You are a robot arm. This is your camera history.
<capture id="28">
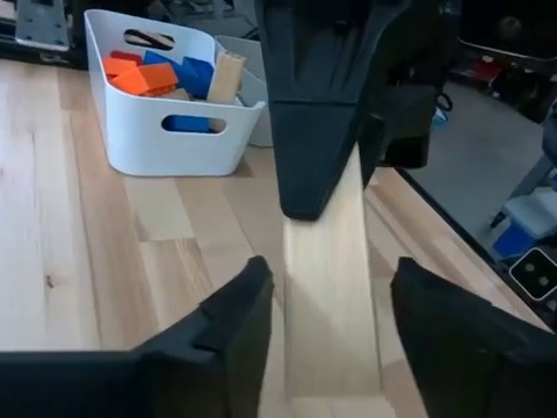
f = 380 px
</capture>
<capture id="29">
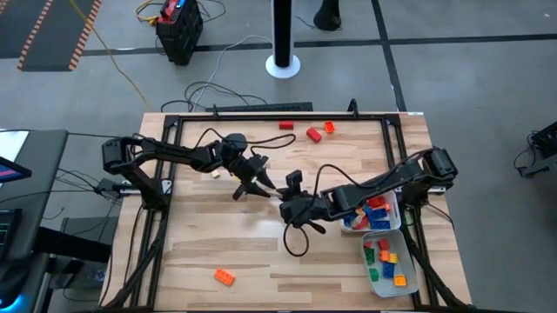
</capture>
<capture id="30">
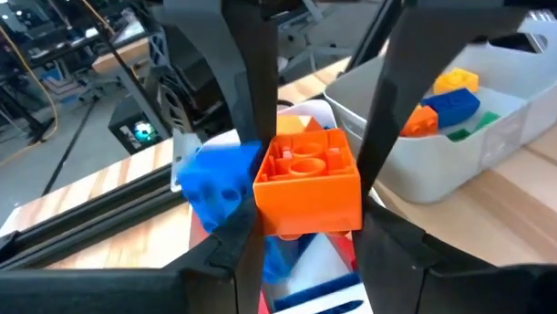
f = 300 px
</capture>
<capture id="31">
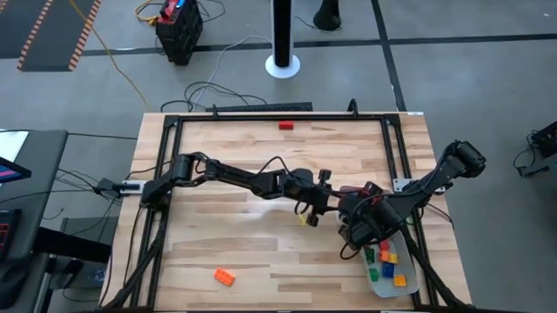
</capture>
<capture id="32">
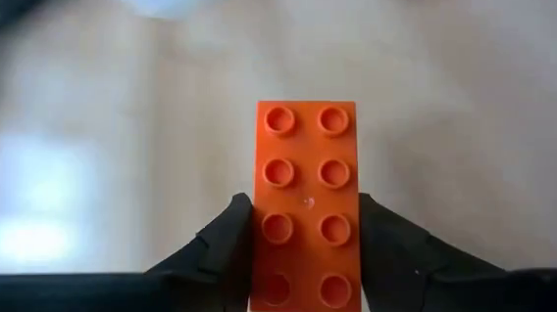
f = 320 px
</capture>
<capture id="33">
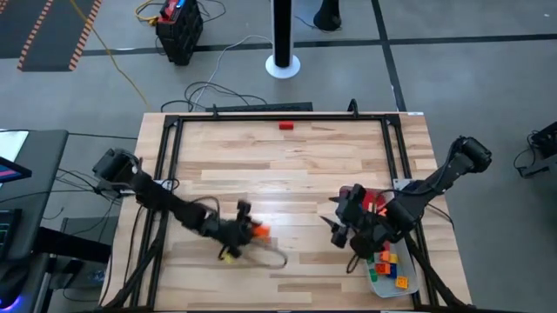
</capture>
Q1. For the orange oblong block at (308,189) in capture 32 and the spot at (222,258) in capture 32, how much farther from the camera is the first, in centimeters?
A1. Looks like 2.7 cm.

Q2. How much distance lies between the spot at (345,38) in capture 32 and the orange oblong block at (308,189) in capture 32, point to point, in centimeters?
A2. Straight line: 15.3 cm.

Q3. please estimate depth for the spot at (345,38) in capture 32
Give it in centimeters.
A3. 21.1 cm or so.

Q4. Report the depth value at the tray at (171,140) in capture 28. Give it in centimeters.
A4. 33.0 cm from the camera.

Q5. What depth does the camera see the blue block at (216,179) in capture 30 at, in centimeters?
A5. I'd estimate 11.0 cm.

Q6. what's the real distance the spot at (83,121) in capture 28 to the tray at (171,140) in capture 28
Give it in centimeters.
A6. Looks like 12.3 cm.

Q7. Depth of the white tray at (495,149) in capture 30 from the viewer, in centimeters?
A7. Estimated at 24.6 cm.

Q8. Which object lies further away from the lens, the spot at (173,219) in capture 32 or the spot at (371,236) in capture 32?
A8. The spot at (173,219) in capture 32, it's more distant.

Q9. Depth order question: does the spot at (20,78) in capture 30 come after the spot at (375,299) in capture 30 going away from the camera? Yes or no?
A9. yes

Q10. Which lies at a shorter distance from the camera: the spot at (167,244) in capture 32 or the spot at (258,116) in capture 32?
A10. The closer one is the spot at (258,116) in capture 32.

